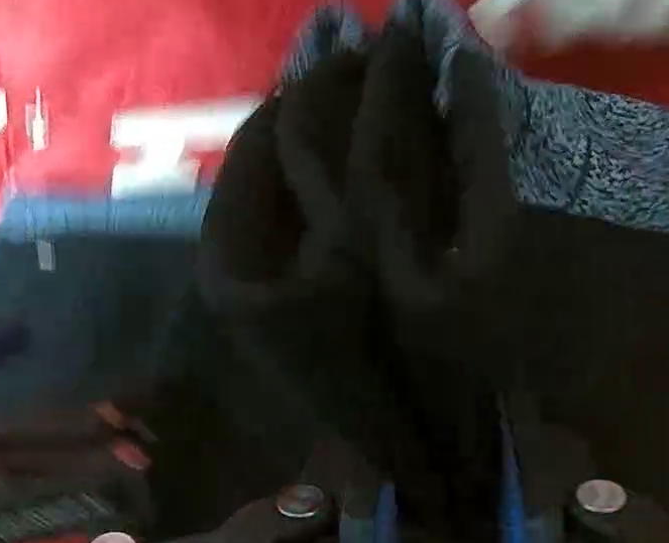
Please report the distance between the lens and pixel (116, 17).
34.5 cm
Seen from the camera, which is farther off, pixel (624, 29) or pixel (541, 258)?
pixel (624, 29)
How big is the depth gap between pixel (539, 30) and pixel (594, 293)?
6.7 cm
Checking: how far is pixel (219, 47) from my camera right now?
33.2 cm
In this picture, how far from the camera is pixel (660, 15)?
23.1 cm
